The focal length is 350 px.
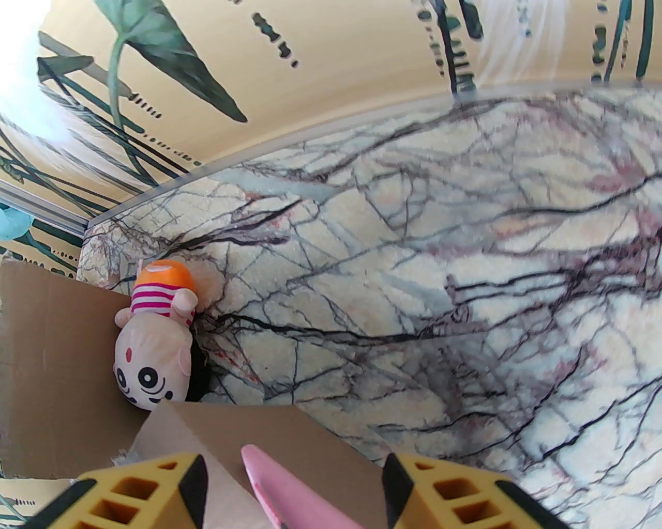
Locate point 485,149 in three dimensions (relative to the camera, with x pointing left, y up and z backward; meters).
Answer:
(-0.181, 0.114, -0.282)

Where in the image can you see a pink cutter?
(281, 488)

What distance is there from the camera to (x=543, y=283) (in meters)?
0.228

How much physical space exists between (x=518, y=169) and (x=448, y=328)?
162 mm

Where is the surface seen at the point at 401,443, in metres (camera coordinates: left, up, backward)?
(-0.086, -0.146, -0.252)

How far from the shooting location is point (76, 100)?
0.337 metres

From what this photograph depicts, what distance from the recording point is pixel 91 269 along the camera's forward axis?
1.906 ft

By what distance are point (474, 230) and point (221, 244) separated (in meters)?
0.283

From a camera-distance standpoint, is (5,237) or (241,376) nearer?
(241,376)

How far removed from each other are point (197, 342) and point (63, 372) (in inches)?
6.57

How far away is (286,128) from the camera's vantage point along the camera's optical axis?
0.419m

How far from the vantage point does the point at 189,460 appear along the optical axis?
0.253 feet

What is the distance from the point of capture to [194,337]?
1.296ft

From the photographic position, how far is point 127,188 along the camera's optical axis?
564 mm

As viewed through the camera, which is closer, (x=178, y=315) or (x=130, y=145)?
(x=178, y=315)

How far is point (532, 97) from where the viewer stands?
26.5 centimetres

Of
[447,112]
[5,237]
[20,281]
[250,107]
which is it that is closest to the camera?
[20,281]

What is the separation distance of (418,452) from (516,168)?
0.266m
